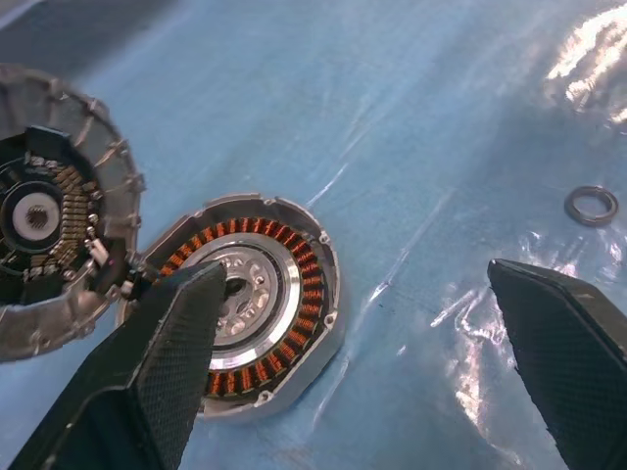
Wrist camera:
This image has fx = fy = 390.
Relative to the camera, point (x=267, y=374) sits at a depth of 13.9 cm.
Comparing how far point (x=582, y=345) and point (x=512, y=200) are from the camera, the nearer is point (x=582, y=345).
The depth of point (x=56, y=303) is 12.1 cm.
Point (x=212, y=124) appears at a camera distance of 26.7 cm.
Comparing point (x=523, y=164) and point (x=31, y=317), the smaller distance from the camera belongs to point (x=31, y=317).
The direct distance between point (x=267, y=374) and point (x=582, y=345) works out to 10.0 cm.
